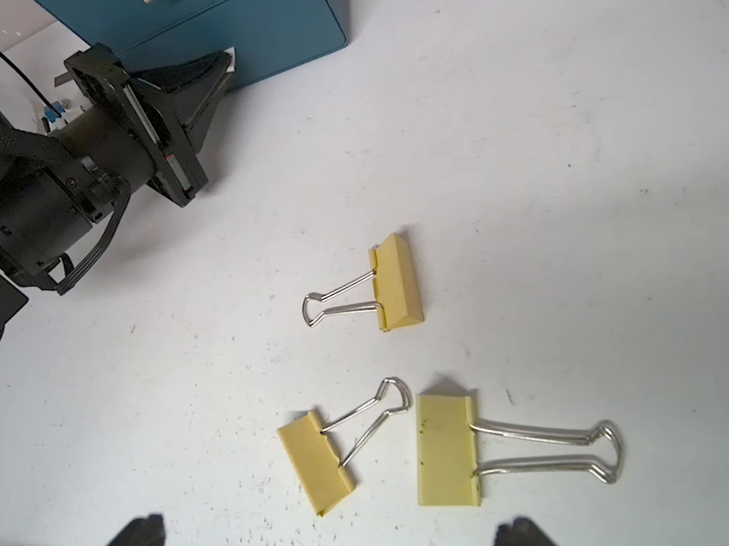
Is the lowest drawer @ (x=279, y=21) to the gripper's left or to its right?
left
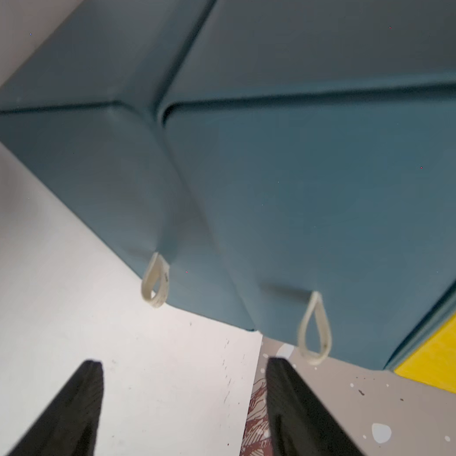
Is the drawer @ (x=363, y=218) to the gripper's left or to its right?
right
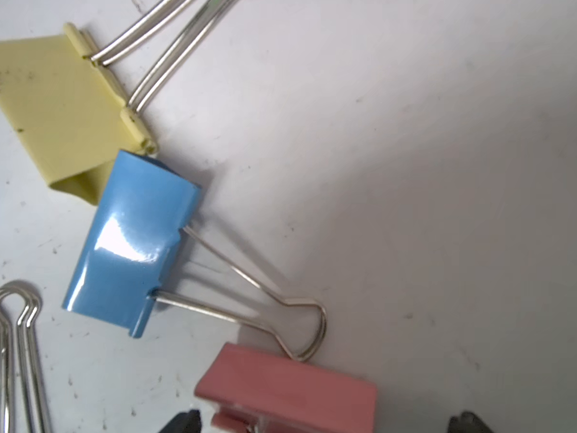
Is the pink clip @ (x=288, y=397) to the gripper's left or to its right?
left
